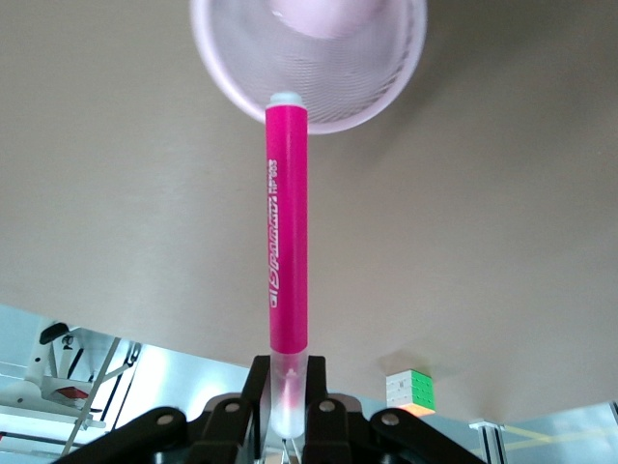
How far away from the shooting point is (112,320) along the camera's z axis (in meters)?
0.600

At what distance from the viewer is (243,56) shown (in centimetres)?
17.7

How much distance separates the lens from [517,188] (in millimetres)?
318

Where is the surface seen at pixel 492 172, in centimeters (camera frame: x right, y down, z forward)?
(14.9, -5.2, 30.7)

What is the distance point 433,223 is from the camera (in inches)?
14.16

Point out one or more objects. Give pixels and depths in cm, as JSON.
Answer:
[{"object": "slim magenta-pink marker", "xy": [287, 228], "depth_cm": 13.0}, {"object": "pale pink translucent cup", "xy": [309, 58], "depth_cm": 21.0}, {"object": "colour-patch cube", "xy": [409, 391], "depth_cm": 63.4}]

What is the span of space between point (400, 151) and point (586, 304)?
1.099 ft

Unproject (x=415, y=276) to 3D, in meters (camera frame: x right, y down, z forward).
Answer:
(0.120, 0.047, 0.432)

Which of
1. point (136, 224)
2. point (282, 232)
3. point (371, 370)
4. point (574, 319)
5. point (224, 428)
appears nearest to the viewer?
point (224, 428)

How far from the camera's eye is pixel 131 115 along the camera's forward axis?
29.3cm

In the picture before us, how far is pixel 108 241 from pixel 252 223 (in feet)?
0.593

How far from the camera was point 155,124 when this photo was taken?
298 mm

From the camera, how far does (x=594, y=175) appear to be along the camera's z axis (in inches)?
11.82

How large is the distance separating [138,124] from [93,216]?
15.0 cm

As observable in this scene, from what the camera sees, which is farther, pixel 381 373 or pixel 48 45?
pixel 381 373

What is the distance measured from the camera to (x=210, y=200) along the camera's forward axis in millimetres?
362

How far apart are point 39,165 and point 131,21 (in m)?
0.188

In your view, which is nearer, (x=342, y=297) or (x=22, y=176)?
(x=22, y=176)
